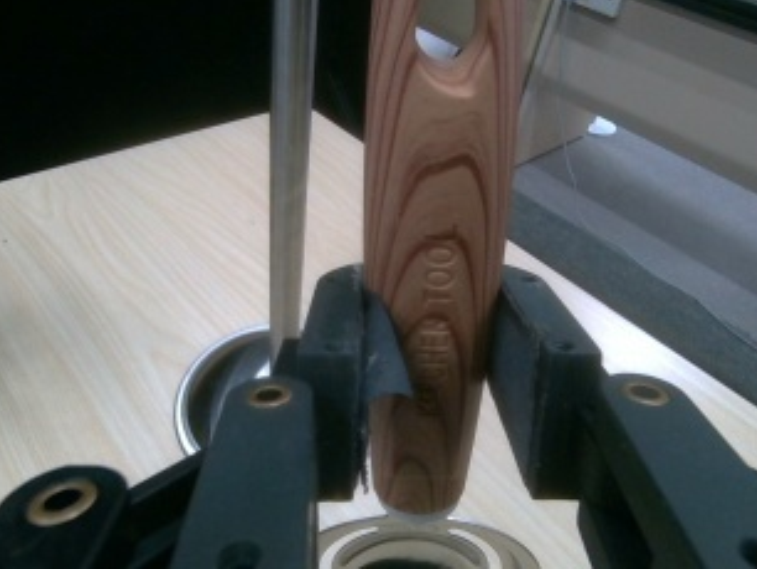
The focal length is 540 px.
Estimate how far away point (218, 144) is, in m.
0.625
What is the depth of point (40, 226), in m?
0.490
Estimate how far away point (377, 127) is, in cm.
8.5
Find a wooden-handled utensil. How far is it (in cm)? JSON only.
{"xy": [441, 105], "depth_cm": 8.1}
